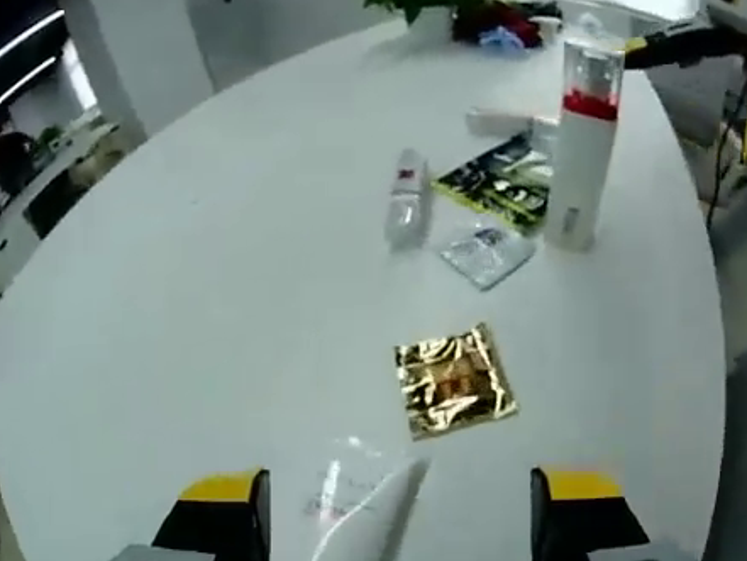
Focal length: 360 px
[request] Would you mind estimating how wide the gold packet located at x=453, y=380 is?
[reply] approximately 2.5 in
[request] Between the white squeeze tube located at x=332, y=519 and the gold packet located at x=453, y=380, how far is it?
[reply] approximately 4.3 in
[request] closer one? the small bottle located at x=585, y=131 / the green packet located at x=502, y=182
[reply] the small bottle
